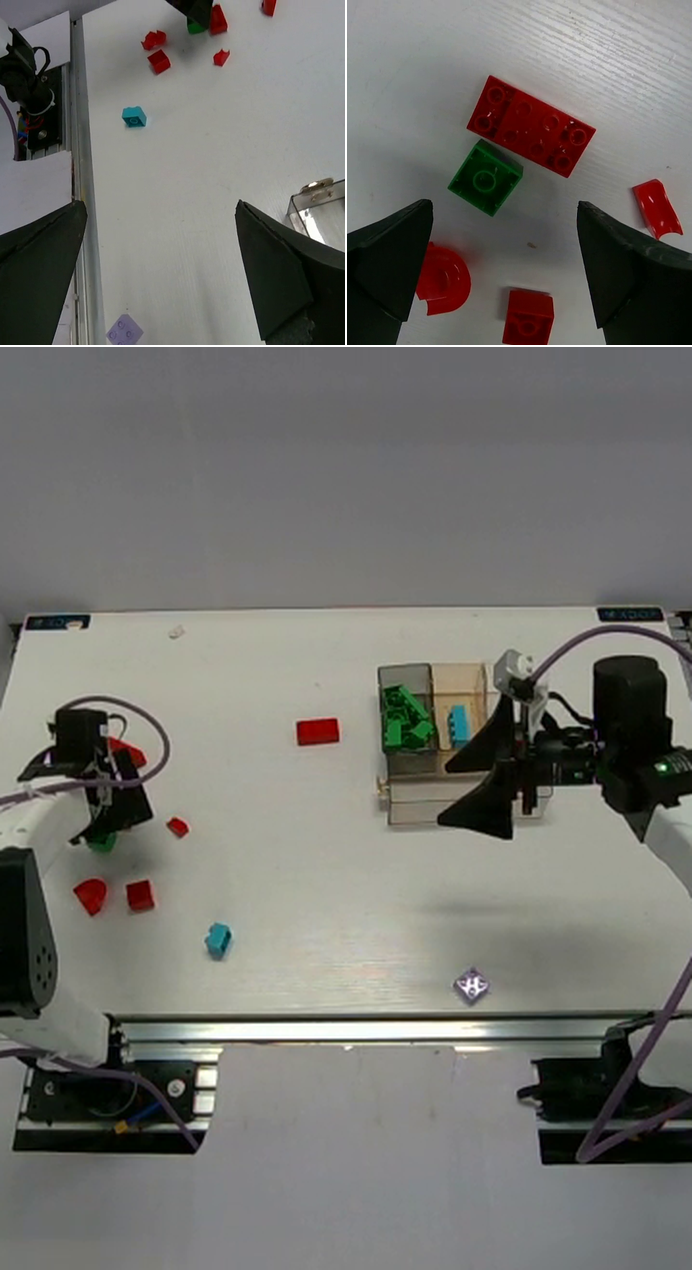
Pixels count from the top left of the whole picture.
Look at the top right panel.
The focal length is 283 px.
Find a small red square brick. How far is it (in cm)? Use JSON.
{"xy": [527, 325], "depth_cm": 19.4}
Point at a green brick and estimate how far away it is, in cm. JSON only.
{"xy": [485, 178], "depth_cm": 16.3}
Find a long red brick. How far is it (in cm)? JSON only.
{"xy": [531, 136], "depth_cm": 15.4}
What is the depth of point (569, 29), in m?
0.153
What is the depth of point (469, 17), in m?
0.154
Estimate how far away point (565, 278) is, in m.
0.204
